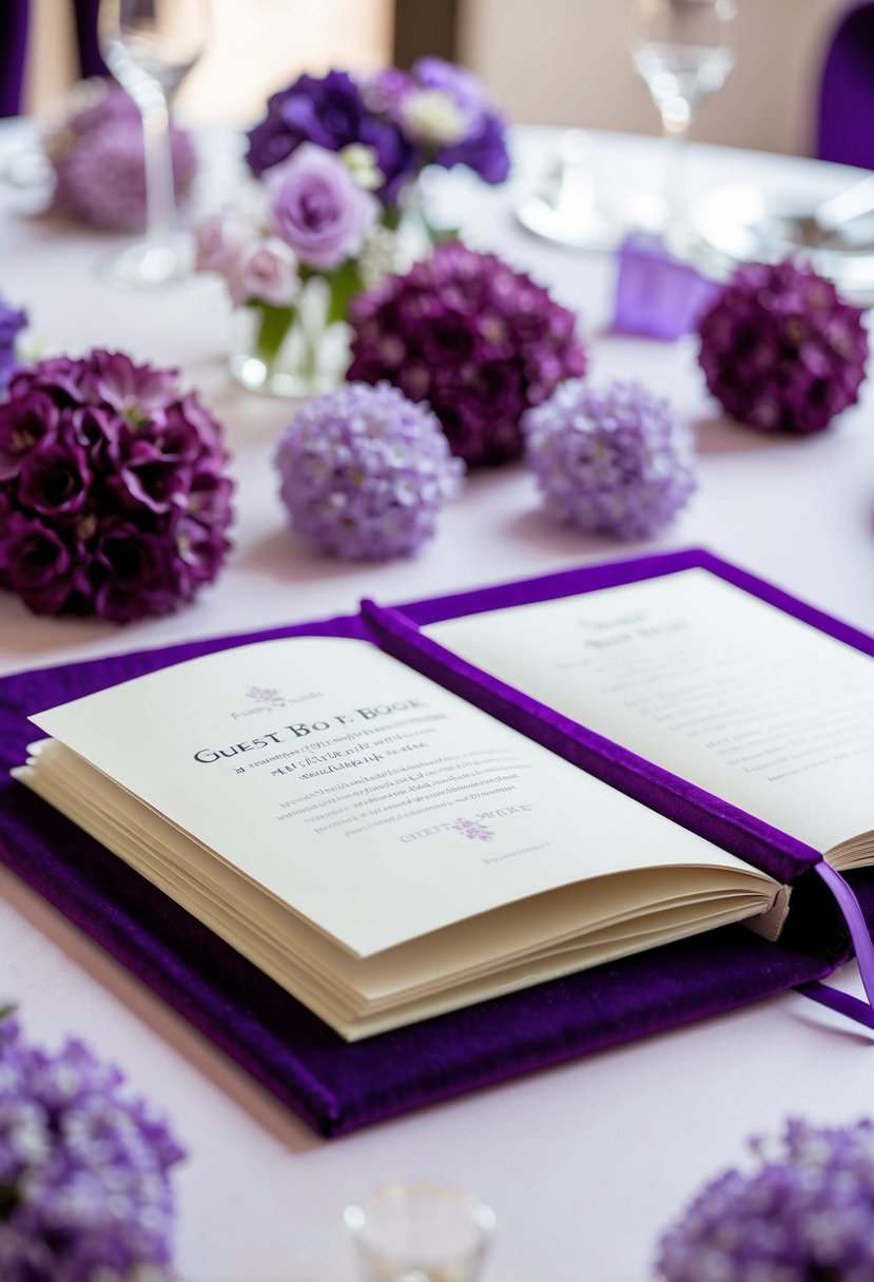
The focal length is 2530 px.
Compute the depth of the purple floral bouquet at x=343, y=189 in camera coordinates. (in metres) 1.308 metres
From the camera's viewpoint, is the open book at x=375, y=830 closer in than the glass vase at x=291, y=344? Yes
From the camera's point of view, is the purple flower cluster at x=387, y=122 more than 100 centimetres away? Yes
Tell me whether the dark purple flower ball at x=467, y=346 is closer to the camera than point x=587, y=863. No
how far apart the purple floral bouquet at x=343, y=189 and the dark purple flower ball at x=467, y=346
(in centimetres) 11.0 centimetres
